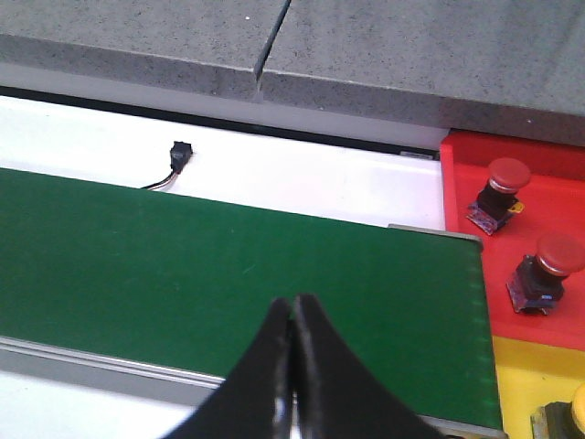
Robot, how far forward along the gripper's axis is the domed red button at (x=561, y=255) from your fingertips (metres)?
To be level with the domed red button at (x=561, y=255), the gripper must still advance 0.226 m.
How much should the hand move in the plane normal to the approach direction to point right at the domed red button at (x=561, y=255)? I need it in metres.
To center the domed red button at (x=561, y=255) on the tool axis, the gripper moves 0.209 m right and 0.089 m down.
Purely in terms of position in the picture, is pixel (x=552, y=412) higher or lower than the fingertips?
In the picture, pixel (x=552, y=412) appears lower than the fingertips.
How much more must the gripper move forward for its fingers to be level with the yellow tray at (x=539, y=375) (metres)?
The forward offset of the yellow tray from the gripper's fingertips along the gripper's pointing direction is 0.204 m.
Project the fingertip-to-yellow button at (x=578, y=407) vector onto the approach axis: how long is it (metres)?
Along the gripper's pointing direction, the yellow button at (x=578, y=407) lies ahead of the fingertips by 0.126 m.
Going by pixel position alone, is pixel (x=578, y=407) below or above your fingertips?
Pixel (x=578, y=407) appears below the fingertips in the picture.
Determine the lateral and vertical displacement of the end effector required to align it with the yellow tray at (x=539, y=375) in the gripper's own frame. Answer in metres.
In the gripper frame, pointing the fingers straight at the yellow tray at (x=539, y=375) calls for a shift of 0.200 m right and 0.187 m down.
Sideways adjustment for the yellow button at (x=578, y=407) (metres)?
I need to move sideways to line up with the yellow button at (x=578, y=407), and the move is 0.178 m right.
